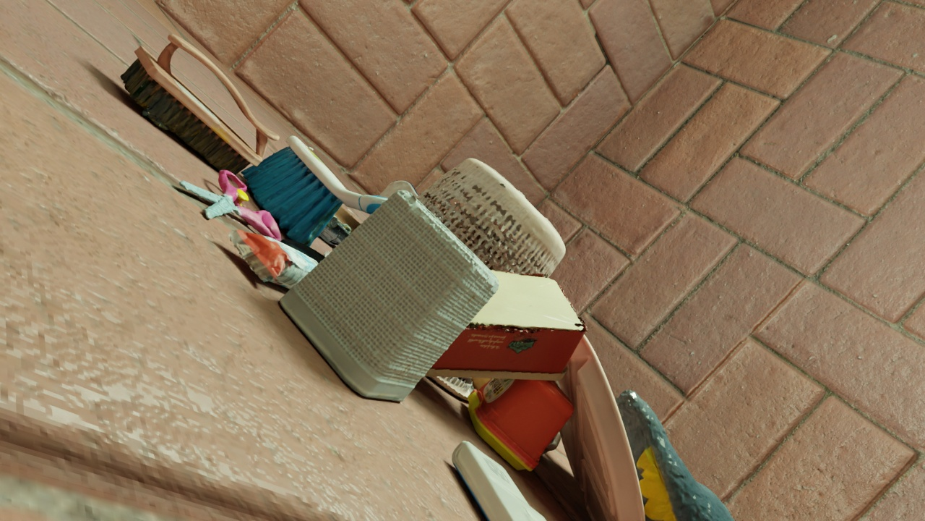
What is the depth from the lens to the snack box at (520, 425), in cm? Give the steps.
Opposite edges: (468, 409), (573, 409)
True size across the line of sight ≈ 10.0 cm
Size in pixels = 573 - 468 = 105 px
Focal length ≈ 660 px
Distance = focal length × true size / size in pixels = 660 × 10.0 / 105 = 62.9 cm
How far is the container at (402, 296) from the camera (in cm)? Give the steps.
Opposite edges: (454, 234), (326, 363)
True size across the line of sight ≈ 12.3 cm
Size in pixels = √((454 - 326)² + (363 - 234)²) = 182 px
Distance = focal length × true size / size in pixels = 660 × 12.3 / 182 = 44.6 cm
